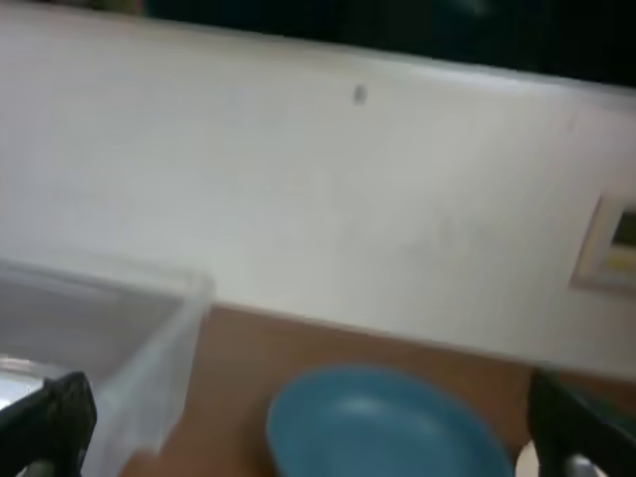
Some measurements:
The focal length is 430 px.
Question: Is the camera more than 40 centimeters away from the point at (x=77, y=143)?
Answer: yep

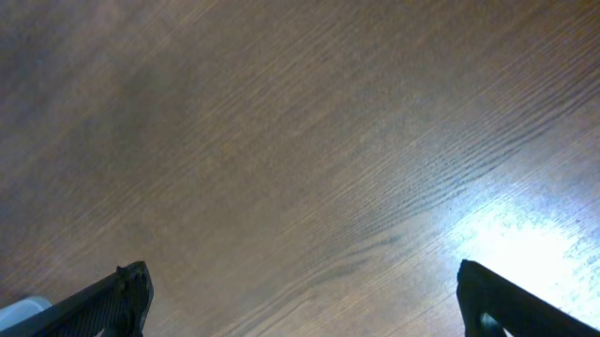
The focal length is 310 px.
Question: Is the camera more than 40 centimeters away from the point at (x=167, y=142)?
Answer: nope

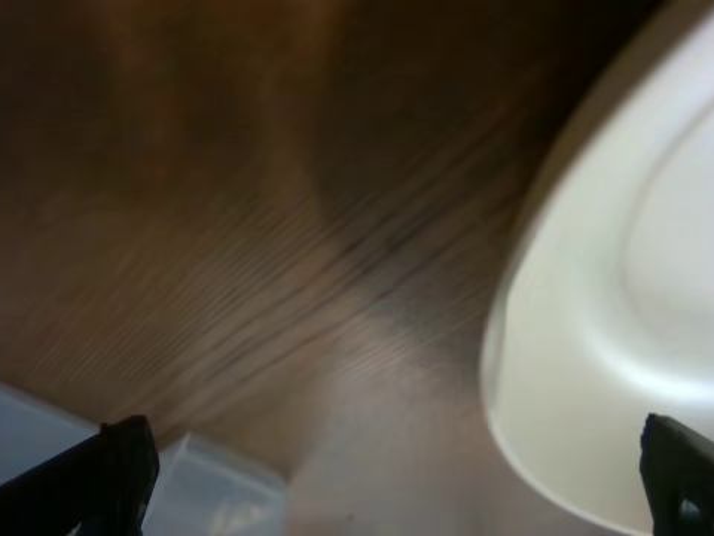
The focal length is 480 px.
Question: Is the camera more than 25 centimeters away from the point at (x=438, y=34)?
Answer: nope

